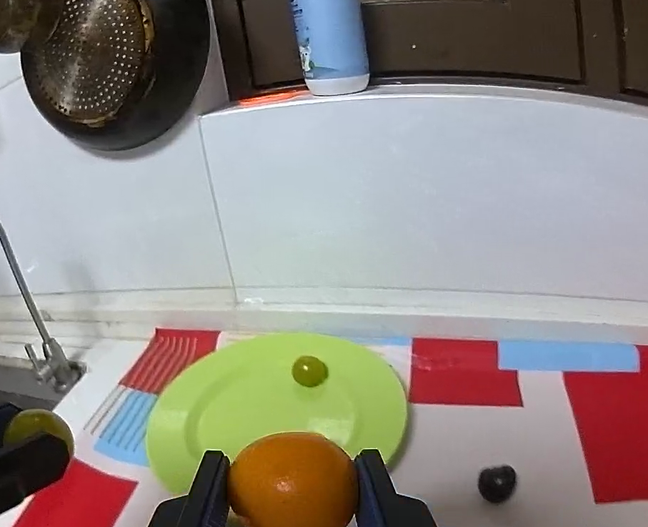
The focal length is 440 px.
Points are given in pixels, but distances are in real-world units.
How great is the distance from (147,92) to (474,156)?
0.289 meters

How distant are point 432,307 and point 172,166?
11.66 inches

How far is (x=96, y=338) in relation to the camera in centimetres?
53.0

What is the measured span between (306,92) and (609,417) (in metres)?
0.409

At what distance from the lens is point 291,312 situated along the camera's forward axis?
453mm

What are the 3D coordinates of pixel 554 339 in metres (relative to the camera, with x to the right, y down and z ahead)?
(0.233, 0.066, 0.395)

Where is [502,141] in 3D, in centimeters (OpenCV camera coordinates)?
(15.3, -11.0, 34.9)

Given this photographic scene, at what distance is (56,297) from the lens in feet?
1.769

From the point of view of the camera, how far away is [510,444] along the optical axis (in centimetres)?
31.0

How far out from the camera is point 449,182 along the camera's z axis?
0.377 meters

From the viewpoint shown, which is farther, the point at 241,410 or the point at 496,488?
the point at 241,410

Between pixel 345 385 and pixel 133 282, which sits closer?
pixel 345 385

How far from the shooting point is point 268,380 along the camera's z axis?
1.325 ft

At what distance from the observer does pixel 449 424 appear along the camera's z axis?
0.339m

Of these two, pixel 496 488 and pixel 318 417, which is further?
pixel 318 417

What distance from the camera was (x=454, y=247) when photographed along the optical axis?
402 millimetres

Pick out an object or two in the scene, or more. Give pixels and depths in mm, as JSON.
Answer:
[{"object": "colourful patterned mat", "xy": [642, 460], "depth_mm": 266}, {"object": "green plate", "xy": [228, 417], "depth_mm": 364}]

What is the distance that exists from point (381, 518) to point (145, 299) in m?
0.482
